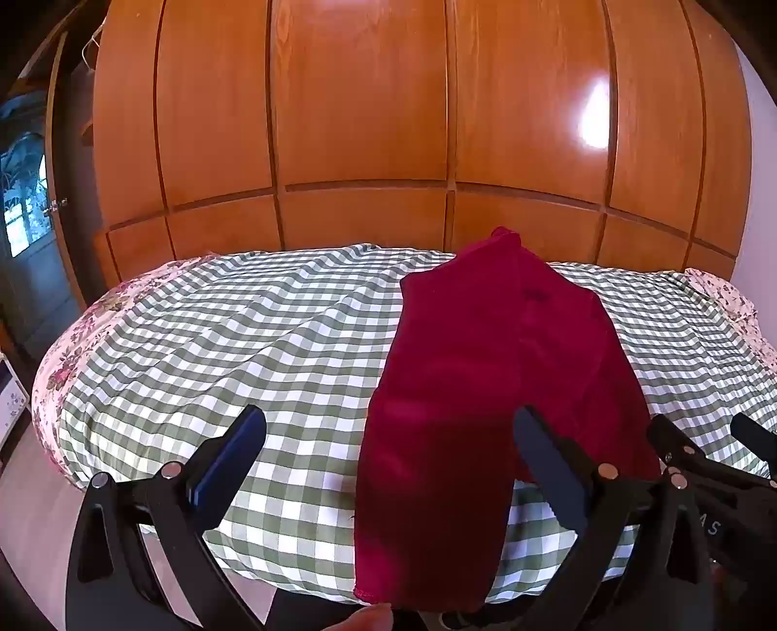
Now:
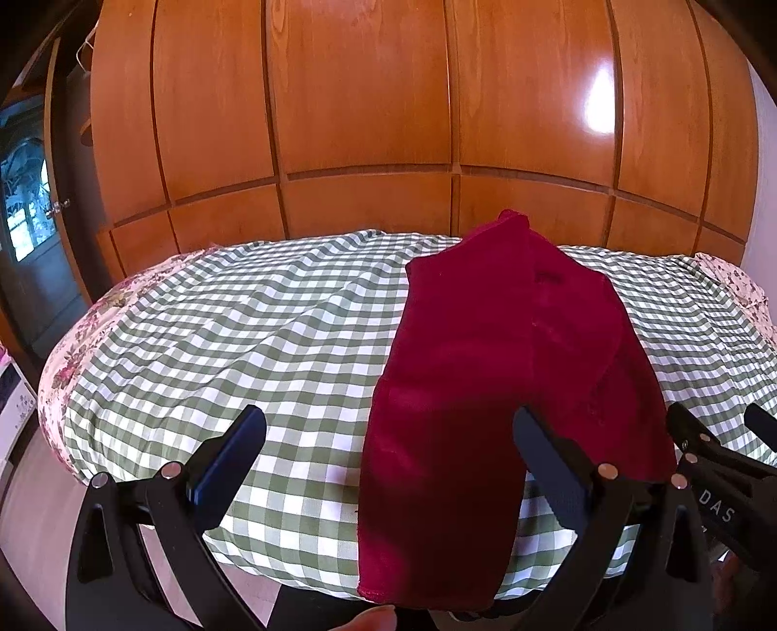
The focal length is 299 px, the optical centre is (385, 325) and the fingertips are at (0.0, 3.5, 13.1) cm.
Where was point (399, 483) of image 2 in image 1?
[395, 490]
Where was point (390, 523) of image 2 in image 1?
[386, 527]
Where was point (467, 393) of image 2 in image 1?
[457, 406]
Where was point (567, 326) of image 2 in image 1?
[555, 342]
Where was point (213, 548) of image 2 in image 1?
[212, 551]
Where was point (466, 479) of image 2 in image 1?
[456, 487]
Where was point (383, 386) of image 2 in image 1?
[378, 397]
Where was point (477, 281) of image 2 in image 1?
[467, 300]
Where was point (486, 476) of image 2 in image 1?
[475, 484]
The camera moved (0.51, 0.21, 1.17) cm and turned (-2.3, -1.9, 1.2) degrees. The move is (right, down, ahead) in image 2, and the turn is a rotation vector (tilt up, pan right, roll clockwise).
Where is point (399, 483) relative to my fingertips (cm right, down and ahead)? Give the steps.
Same point in image 1: (395, 490)
Lens distortion: too large to triangulate
Depth ≈ 16.3 cm
Right of the camera ≈ 0.8 cm
Down from the camera ≈ 9.6 cm
From the fingertips = (right, down, depth) − fingertips = (0.8, 9.6, 16.3) − (0.0, 3.5, 13.1) = (0.8, 6.1, 3.2) cm
Between the fingers? no
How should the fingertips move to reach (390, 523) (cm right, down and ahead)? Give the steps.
Same point in image 1: (386, 527)
Lens distortion: too large to triangulate
Depth ≈ 14.8 cm
Right of the camera ≈ 0.3 cm
Down from the camera ≈ 11.6 cm
From the fingertips = (right, down, depth) − fingertips = (0.3, 11.6, 14.8) − (0.0, 3.5, 13.1) = (0.3, 8.1, 1.7) cm
Between the fingers? no
